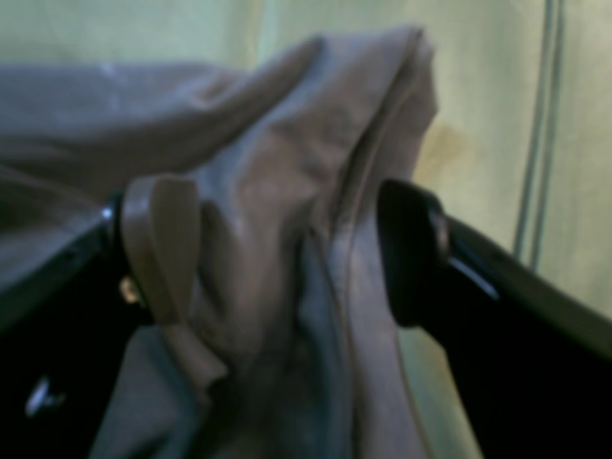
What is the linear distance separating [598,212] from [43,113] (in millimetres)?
217

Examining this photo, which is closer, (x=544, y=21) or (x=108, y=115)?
(x=108, y=115)

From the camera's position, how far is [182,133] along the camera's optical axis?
0.12 metres

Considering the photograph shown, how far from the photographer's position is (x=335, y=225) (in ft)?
0.41

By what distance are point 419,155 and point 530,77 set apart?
0.206ft

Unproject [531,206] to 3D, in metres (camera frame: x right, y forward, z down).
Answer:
(0.095, 0.153, -0.010)

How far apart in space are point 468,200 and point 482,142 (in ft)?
0.09

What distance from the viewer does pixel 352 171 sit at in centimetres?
12.2

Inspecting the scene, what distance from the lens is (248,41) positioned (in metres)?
0.16

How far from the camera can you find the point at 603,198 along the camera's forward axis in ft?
0.51

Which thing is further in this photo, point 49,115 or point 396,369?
point 396,369

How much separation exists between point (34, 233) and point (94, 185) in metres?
0.03

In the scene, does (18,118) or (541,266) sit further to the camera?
(541,266)

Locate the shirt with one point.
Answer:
[260, 160]

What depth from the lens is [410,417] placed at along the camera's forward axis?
0.454 feet

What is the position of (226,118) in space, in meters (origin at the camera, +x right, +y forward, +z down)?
(-0.027, 0.117, -0.038)

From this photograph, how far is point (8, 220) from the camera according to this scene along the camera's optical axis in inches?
4.53

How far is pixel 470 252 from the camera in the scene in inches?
2.93
